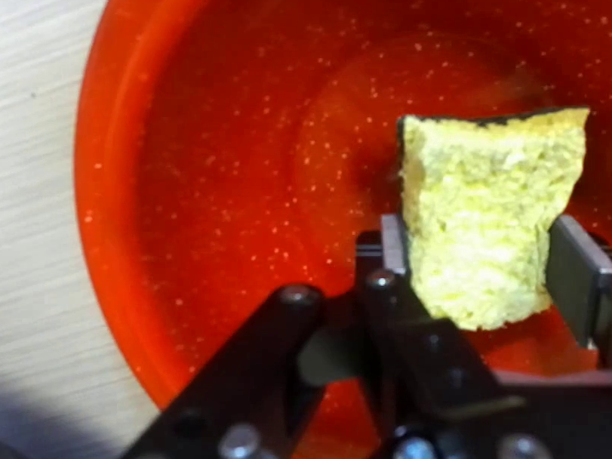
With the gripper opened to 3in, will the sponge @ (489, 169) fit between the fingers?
yes

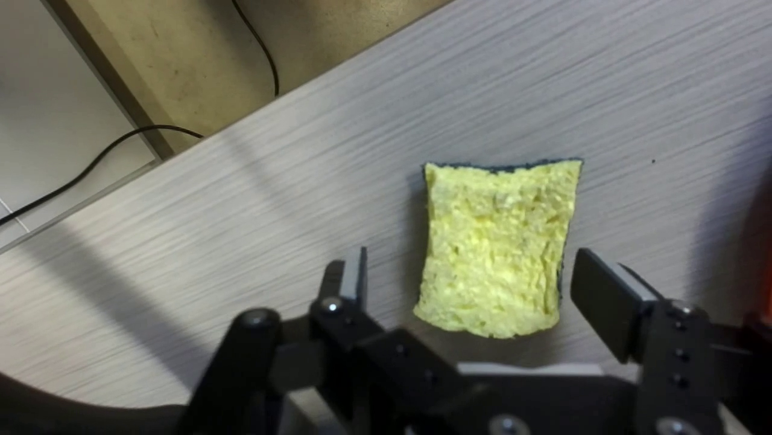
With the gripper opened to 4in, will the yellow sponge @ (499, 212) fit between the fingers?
yes

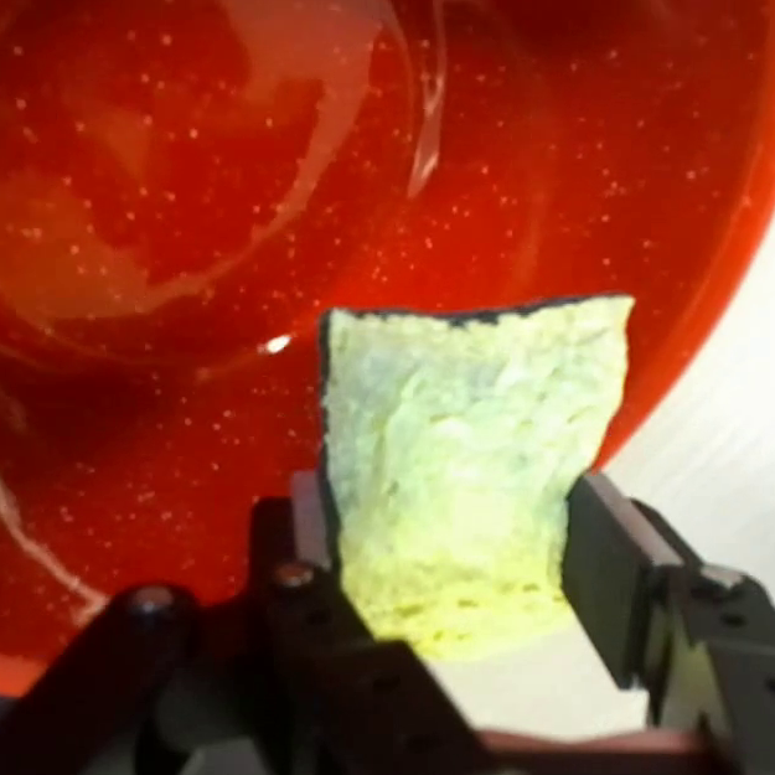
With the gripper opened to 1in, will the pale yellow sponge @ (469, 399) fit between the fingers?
no

